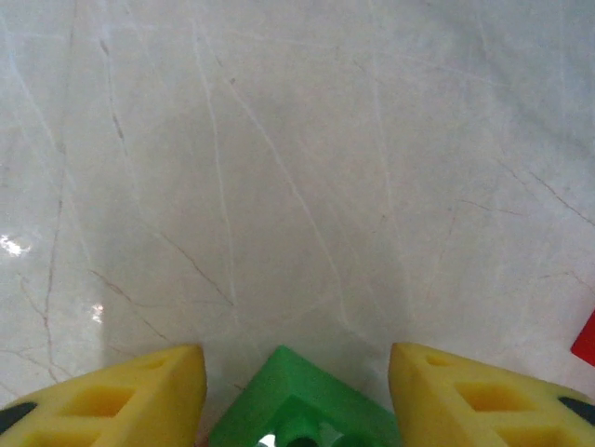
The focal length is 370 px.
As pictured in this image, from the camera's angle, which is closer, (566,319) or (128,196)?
(128,196)

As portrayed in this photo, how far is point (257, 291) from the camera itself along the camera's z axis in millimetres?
88

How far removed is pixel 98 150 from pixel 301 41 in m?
0.049

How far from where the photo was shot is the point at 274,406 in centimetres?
7.7

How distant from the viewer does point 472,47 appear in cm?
8.3

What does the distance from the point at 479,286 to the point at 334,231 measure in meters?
0.044

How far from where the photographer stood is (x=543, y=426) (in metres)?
0.057

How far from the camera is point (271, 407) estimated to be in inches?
3.04

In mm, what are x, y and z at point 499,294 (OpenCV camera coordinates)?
(57, 19, 99)

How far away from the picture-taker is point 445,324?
0.322ft

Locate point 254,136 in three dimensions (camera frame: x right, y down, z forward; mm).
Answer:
(-8, -19, 80)

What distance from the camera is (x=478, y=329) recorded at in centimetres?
10.0

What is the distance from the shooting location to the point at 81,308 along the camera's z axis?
83 millimetres

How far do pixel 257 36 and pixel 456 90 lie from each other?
4.7 cm

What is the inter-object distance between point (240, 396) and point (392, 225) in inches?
2.27

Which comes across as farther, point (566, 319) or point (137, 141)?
point (566, 319)

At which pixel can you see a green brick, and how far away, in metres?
(302,410), 0.076 metres
